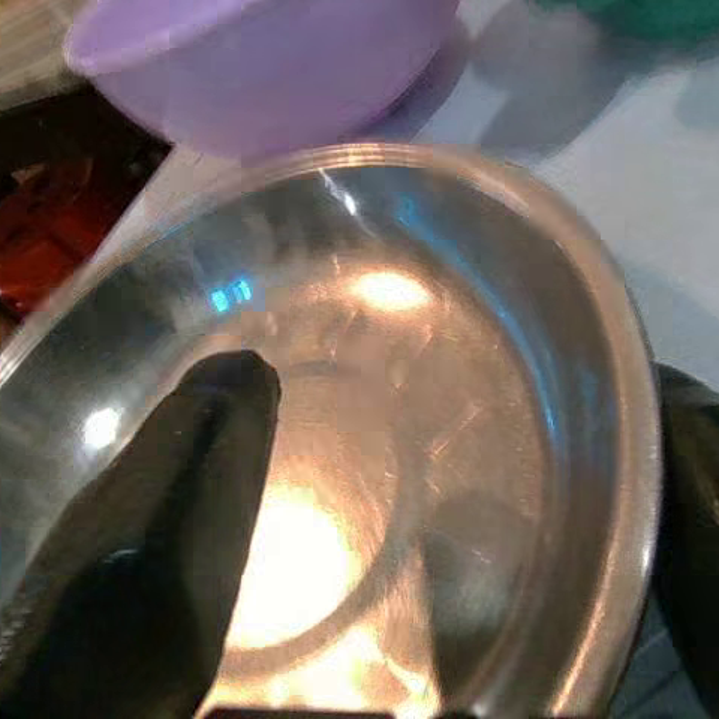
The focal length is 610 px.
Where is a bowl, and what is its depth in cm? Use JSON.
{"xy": [232, 78], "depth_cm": 16.1}
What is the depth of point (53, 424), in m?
0.17
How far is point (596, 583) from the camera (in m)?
0.07
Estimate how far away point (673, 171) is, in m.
0.14
